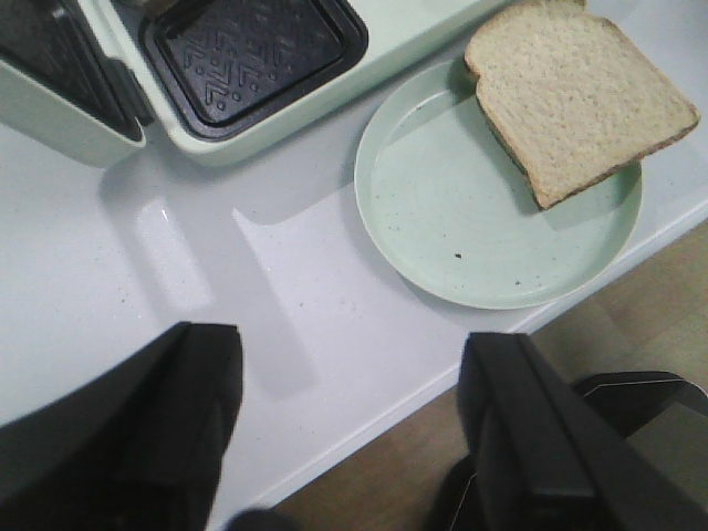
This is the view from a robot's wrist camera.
camera depth of pixel (409, 492): 1038 mm.
distance from camera to pixel (523, 375): 97 mm.
pixel (684, 495) range from camera: 69 mm.
Distance (pixel (418, 437), pixel (438, 163)): 814 mm.
lens-to-pixel (418, 437) distance: 1067 mm.
pixel (438, 163) distance from viewpoint: 385 mm.
